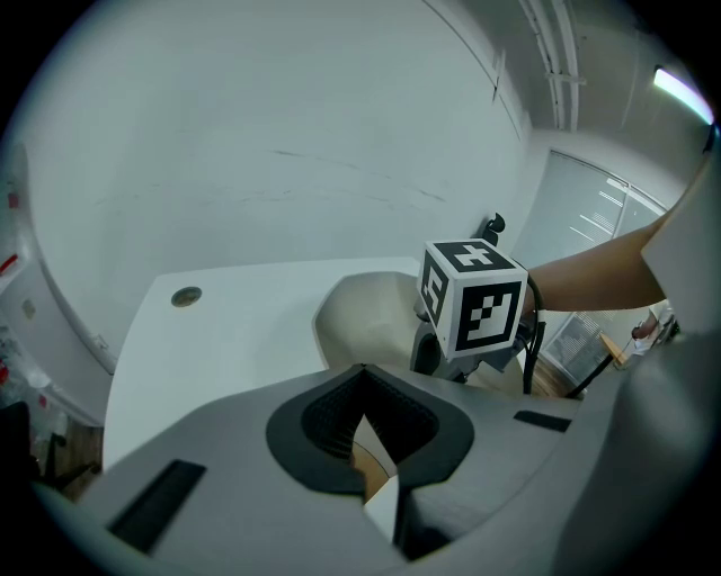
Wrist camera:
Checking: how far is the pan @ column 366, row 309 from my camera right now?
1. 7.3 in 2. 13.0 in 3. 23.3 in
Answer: 2.
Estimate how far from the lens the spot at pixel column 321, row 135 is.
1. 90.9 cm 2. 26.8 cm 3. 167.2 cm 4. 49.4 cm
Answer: 4.
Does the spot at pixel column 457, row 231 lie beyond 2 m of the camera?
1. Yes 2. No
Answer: 2.
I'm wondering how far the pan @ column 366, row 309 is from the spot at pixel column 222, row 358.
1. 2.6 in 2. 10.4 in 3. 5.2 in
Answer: 2.
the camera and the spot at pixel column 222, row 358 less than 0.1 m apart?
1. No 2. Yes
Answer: 1.
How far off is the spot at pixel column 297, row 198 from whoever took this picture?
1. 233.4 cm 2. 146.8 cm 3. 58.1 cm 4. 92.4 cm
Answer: 3.
